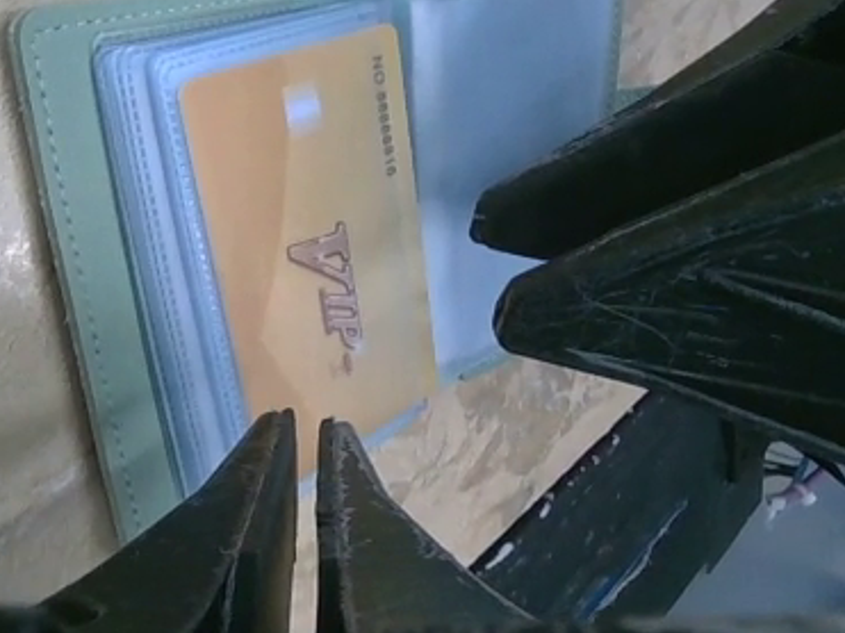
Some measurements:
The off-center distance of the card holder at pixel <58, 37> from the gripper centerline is 4 cm left.
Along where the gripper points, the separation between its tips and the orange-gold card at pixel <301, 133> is 5 cm.
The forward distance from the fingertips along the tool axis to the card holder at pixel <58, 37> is 4 cm.
